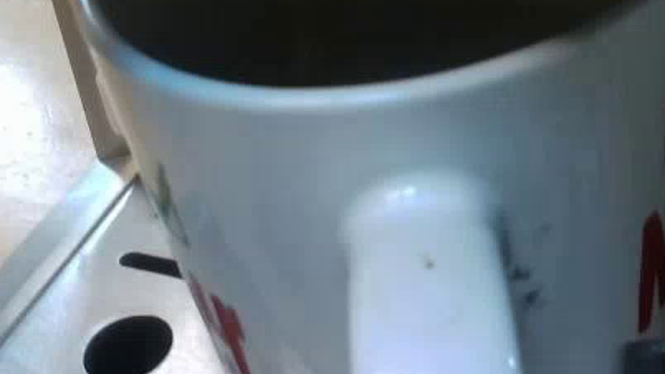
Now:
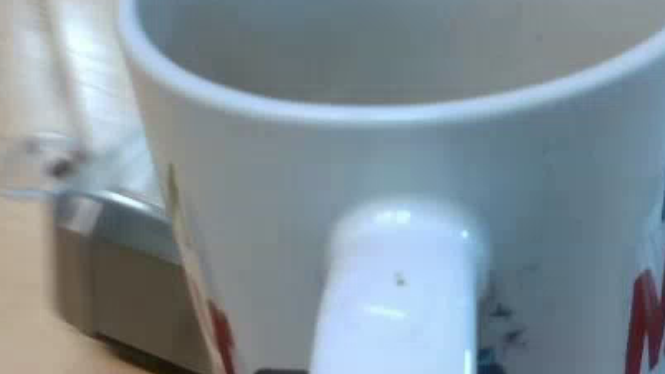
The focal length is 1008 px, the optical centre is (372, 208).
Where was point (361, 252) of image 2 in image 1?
moved
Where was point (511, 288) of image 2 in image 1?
moved
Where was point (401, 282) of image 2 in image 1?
moved
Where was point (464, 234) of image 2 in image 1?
moved
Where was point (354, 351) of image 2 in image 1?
moved
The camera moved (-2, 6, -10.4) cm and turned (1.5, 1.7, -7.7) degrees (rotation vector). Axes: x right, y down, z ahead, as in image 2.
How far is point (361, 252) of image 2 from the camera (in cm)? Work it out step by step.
Match in image 1: it moved, so can't triangulate
Depth by eye ≈ 10.7 cm
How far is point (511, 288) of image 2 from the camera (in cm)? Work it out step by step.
Match in image 1: it moved, so can't triangulate
Depth by eye ≈ 12.4 cm
